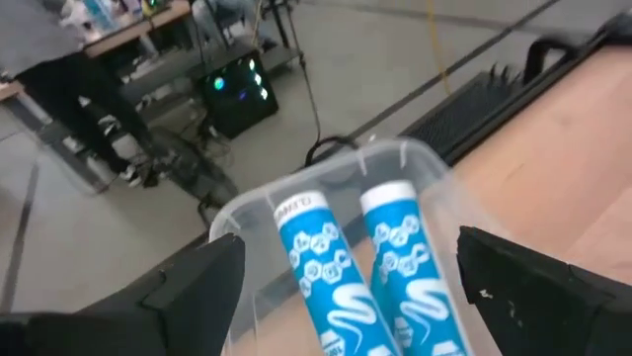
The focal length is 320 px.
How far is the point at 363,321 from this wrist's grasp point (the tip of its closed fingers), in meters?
0.12

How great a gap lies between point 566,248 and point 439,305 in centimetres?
19.3

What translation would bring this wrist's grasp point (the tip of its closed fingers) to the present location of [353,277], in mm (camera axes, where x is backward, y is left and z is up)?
(-115, -14, -48)

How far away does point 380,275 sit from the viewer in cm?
25.4

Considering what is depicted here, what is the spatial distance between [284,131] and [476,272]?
2.25 meters

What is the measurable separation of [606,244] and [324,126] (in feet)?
6.38

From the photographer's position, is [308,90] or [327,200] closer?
[327,200]

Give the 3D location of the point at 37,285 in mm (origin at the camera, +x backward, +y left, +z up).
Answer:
(-1778, 1583, -585)

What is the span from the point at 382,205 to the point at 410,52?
8.798 ft

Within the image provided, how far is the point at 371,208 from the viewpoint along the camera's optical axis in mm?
262

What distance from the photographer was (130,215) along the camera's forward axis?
2.00m

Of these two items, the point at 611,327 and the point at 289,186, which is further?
the point at 289,186

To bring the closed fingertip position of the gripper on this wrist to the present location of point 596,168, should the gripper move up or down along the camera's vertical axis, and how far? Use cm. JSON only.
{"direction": "up", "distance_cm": 3.4}

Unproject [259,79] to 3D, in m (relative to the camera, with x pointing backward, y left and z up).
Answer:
(-2.405, 0.447, 0.764)

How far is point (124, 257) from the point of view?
1738 mm

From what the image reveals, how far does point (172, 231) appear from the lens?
1779 millimetres

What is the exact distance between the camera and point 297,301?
0.36 metres

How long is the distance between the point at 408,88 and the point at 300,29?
81.60 inches

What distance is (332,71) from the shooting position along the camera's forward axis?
2.76 m

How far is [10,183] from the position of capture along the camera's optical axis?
2.81m

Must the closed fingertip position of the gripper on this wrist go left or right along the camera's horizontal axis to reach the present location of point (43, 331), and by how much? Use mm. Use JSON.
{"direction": "left", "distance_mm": 43}

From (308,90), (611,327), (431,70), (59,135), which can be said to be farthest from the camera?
(308,90)

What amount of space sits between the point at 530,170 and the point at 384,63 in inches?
94.80

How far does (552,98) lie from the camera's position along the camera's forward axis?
481 mm

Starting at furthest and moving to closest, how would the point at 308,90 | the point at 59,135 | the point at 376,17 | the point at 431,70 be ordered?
1. the point at 376,17
2. the point at 308,90
3. the point at 431,70
4. the point at 59,135

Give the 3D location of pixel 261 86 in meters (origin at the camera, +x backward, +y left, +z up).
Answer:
(-2.434, 0.437, 0.720)

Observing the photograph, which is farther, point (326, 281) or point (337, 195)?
point (337, 195)
